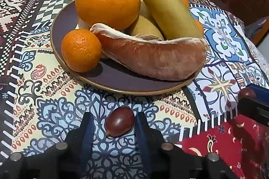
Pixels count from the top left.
How wide does the hand have to open to take the dark red date seen at (120,120)?

2.6 centimeters

If you stretched a string from the long green-yellow fruit seen at (165,0) straight to the dark plate seen at (122,84), how long would it be?

8.9 centimeters

depth from camera for the dark plate seen at (122,84)

13.6 centimeters

